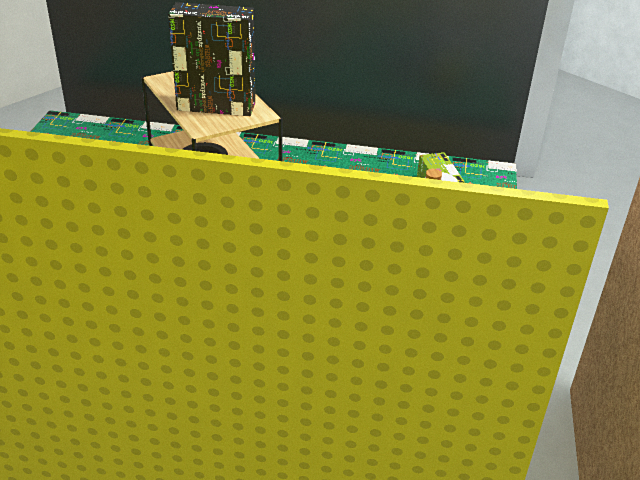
Which lies at the greater depth: pixel (352, 140) or pixel (178, 332)?

The more distant is pixel (352, 140).

Looking at this photo, is the box at pixel (213, 58) farther from the camera than pixel (290, 122)?

No.

Let me know the depth of pixel (417, 175). In m, please. Round it.

2.0 m, roughly.

Can you tell me whether pixel (153, 81) or pixel (157, 23) is closer to the camera?

Pixel (153, 81) is closer.

